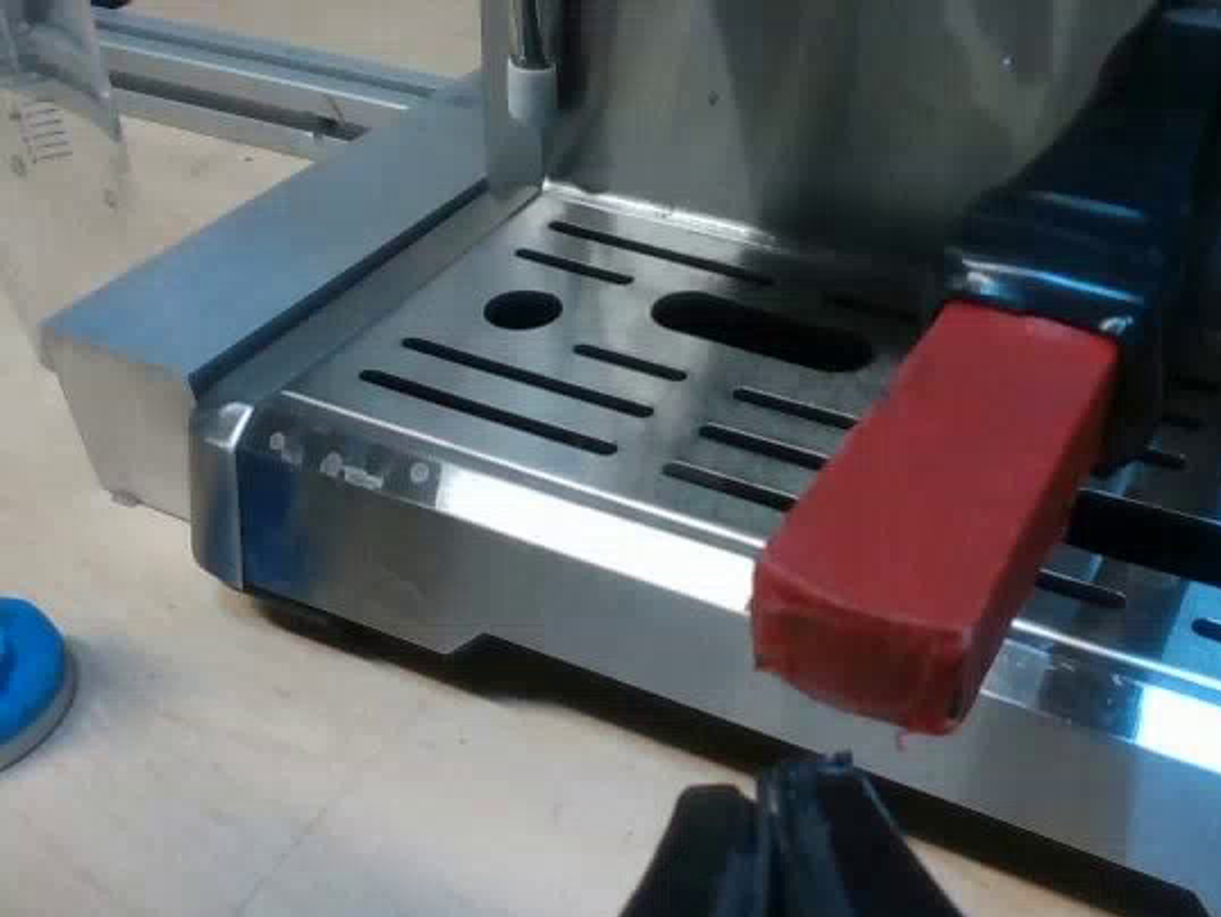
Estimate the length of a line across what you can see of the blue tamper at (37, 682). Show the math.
True span ≈ 3.1 cm
Endpoints: (37, 609), (37, 745)
Span in the image = 745 - 609 = 136 px
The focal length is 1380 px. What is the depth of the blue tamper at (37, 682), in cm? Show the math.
Depth = focal length × true span / span in the image = 1380 × 3.1 / 136 = 31.5 cm
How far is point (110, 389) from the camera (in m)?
0.346
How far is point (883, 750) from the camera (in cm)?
26.3
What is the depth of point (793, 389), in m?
0.311
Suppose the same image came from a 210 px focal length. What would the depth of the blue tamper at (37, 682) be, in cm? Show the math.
Depth = focal length × true span / span in the image = 210 × 3.1 / 136 = 4.8 cm
